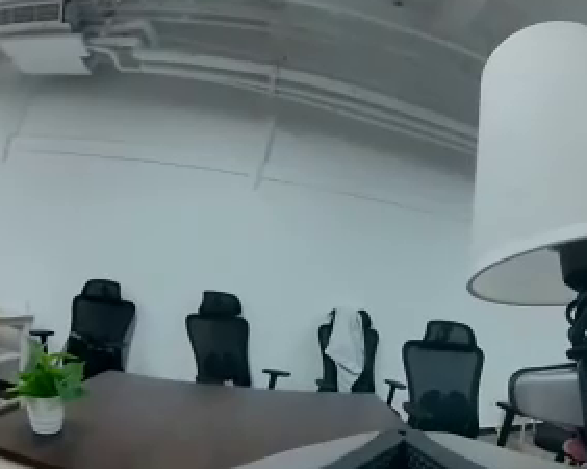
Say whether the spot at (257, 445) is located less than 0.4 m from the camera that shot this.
no
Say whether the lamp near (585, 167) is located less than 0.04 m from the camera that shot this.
no
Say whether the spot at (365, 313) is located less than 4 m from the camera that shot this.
yes
